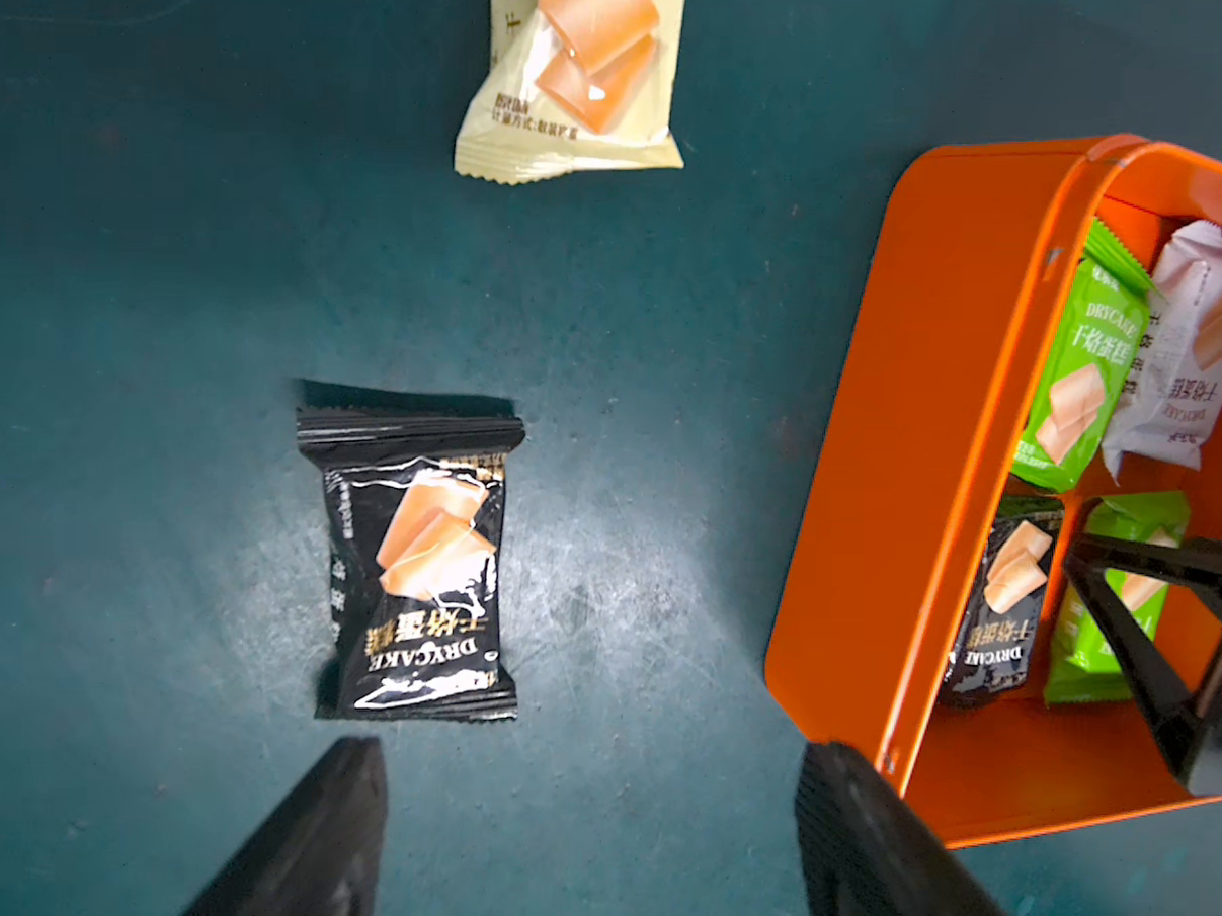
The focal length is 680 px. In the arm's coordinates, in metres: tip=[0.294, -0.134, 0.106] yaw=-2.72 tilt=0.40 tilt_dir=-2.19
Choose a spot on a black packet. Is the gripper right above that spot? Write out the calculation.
Black packet: at (413, 470)
Going straight down, the gripper lands at: (484, 535)
Offset right in the picture ≈ -0.016 m
Offset up in the picture ≈ 0.018 m
Picture right, in the arm's axes = (cos(yaw), sin(yaw)) = (cos(-2.72), sin(-2.72)) = (-0.912, -0.409)
Picture up, in the arm's axes = (-sin(yaw), cos(yaw)) = (0.409, -0.912)
Move = offset right × picture right + offset up × picture up = -0.016 × (-0.912, -0.409) + 0.018 × (0.409, -0.912) = (0.022, -0.010) m
New position = tip + move = (0.294, -0.134) + (0.022, -0.010) = (0.316, -0.144) m
Length of the move = √(0.022² + (-0.010)²) = 0.024 m
Lined up (within 0.02 m)? 0.024 ≥ 0.02, so no
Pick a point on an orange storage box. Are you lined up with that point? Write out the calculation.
Orange storage box: at (1013, 768)
Going straight down, the gripper lands at: (484, 535)
Offset right in the picture ≈ 0.171 m
Offset up in the picture ≈ -0.101 m
Picture right, in the arm's axes = (cos(yaw), sin(yaw)) = (cos(-2.72), sin(-2.72)) = (-0.912, -0.409)
Picture up, in the arm's axes = (-sin(yaw), cos(yaw)) = (0.409, -0.912)
Move = offset right × picture right + offset up × picture up = 0.171 × (-0.912, -0.409) + (-0.101) × (0.409, -0.912) = (-0.197, 0.022) m
New position = tip + move = (0.294, -0.134) + (-0.197, 0.022) = (0.097, -0.112) m
Length of the move = √((-0.197)² + 0.022²) = 0.198 m
Lined up (within 0.02 m)? 0.198 ≥ 0.02, so no
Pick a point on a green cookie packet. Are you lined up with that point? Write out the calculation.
Green cookie packet: at (1108, 309)
Going straight down, the gripper lands at: (484, 535)
Offset right in the picture ≈ 0.203 m
Offset up in the picture ≈ 0.042 m
Picture right, in the arm's axes = (cos(yaw), sin(yaw)) = (cos(-2.72), sin(-2.72)) = (-0.912, -0.409)
Picture up, in the arm's axes = (-sin(yaw), cos(yaw)) = (0.409, -0.912)
Move = offset right × picture right + offset up × picture up = 0.203 × (-0.912, -0.409) + 0.042 × (0.409, -0.912) = (-0.168, -0.121) m
New position = tip + move = (0.294, -0.134) + (-0.168, -0.121) = (0.126, -0.255) m
Length of the move = √((-0.168)² + (-0.121)²) = 0.207 m
Lined up (within 0.02 m)? 0.207 ≥ 0.02, so no
